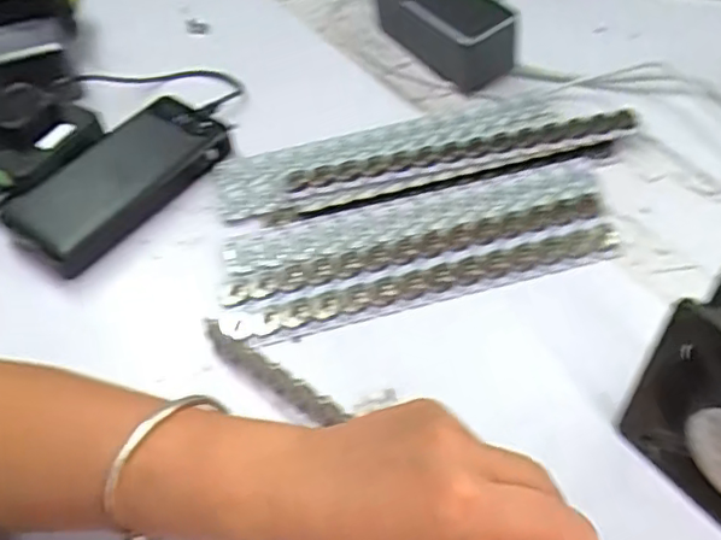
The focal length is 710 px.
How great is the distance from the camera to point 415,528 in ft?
0.823

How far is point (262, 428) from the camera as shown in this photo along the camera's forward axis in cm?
29.6

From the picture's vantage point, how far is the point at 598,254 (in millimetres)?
449

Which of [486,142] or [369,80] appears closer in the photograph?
[486,142]

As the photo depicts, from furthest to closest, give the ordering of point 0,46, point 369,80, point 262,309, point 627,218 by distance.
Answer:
1. point 369,80
2. point 0,46
3. point 627,218
4. point 262,309

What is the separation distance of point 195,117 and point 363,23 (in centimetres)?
20.7

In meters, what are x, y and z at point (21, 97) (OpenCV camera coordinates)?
(-0.240, -0.122, 0.501)

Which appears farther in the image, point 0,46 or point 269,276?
point 0,46

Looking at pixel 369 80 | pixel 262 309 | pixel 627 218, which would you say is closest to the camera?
pixel 262 309

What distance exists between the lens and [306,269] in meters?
0.446

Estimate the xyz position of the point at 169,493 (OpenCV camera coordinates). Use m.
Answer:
(-0.076, 0.089, 0.282)

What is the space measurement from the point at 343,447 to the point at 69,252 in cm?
24.6

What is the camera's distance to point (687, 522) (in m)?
0.342

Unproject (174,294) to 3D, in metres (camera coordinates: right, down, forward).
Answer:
(-0.118, 0.016, 0.449)

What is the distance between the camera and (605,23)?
0.630 m

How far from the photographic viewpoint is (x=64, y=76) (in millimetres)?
543

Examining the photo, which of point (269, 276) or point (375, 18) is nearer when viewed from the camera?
point (269, 276)

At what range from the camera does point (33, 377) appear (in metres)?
0.318

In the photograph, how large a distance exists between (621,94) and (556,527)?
0.394 m

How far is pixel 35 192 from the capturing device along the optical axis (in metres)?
0.466

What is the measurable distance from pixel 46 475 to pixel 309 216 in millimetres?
235

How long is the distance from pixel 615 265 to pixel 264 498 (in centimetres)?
27.7

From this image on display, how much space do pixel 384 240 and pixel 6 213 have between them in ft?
0.823
